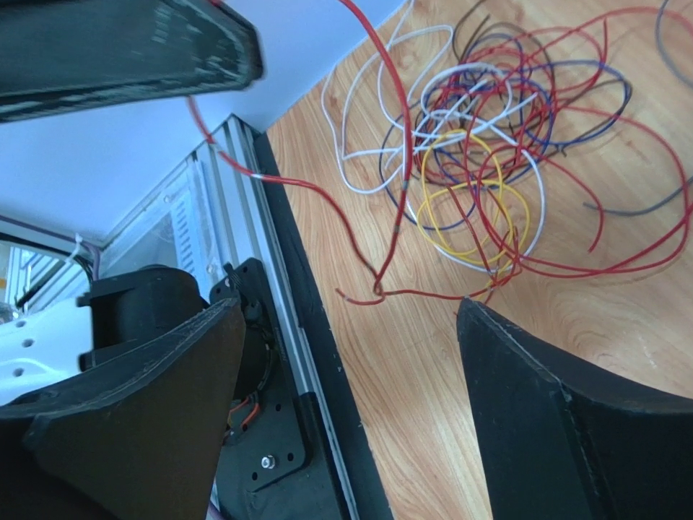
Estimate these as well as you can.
farther from lens, point 548,216 or point 377,170 = point 377,170
closer to camera (point 6,35 vs point 540,324) = point 6,35
distance camera to point 250,434 (cm) = 38.9
point 568,79 vs point 257,440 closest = point 568,79
Euclidean point 6,35–point 257,440 (cm) = 34.4
3D distance between point 540,324 and point 548,216 (cm) = 7.2
